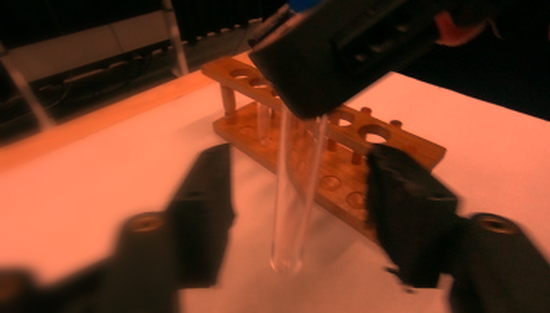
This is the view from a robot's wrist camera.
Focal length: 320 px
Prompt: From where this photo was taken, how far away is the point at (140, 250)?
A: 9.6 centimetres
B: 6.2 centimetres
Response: B

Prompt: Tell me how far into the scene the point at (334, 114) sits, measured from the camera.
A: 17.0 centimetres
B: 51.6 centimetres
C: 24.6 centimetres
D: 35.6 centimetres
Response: C

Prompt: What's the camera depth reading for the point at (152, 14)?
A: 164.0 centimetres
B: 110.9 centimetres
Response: A

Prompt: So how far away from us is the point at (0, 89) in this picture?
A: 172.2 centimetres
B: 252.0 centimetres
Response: A

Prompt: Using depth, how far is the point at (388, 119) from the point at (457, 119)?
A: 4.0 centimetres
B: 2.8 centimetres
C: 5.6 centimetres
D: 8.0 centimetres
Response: D

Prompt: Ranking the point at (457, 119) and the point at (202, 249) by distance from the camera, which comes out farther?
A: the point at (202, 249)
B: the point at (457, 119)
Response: B

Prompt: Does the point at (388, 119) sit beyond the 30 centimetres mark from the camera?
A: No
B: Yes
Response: B

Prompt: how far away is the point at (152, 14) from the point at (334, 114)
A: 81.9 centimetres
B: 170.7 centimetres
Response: B

